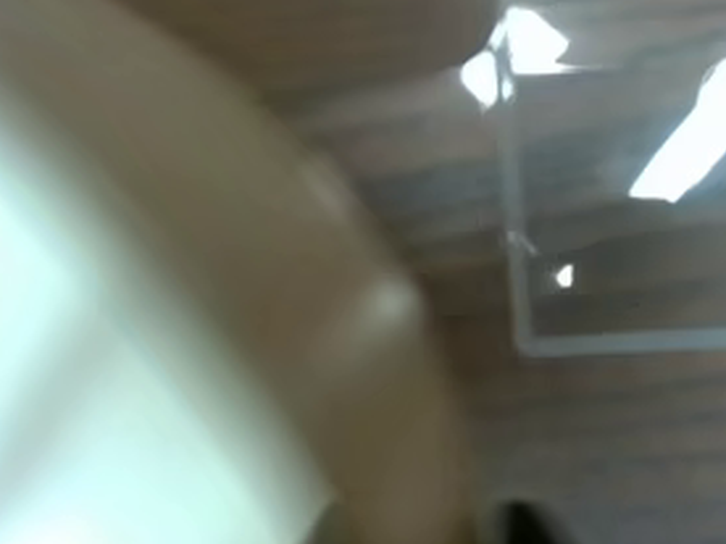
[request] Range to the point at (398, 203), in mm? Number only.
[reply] 179
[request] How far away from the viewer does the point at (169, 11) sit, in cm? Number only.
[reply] 19.3
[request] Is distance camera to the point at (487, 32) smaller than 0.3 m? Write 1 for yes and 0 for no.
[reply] 1
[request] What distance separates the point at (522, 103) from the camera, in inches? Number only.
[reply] 6.8
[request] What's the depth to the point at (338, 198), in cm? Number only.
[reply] 18.3
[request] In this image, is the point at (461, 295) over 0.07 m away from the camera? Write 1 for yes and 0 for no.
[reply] 1
